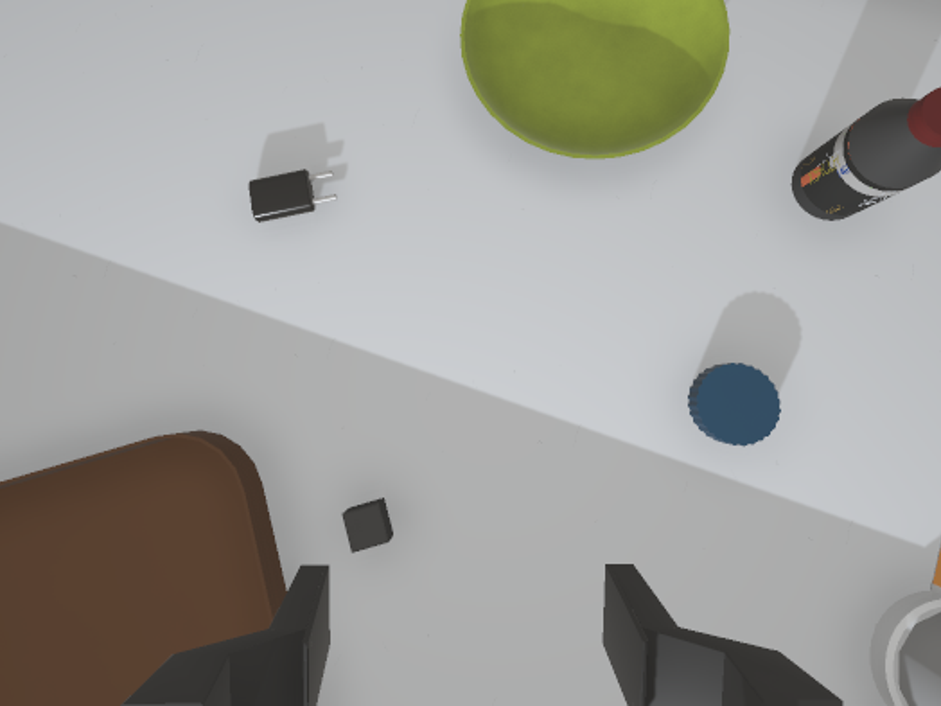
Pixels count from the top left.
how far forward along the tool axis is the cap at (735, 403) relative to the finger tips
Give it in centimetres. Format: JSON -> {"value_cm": 27.7}
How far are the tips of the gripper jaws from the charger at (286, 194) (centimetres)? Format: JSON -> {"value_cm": 38.2}
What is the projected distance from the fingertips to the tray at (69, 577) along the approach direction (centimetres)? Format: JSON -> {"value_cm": 30.0}
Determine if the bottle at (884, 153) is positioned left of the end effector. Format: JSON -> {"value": false}
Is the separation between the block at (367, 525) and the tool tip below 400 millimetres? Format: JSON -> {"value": true}
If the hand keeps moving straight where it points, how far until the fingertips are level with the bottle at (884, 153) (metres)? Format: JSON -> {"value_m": 0.235}
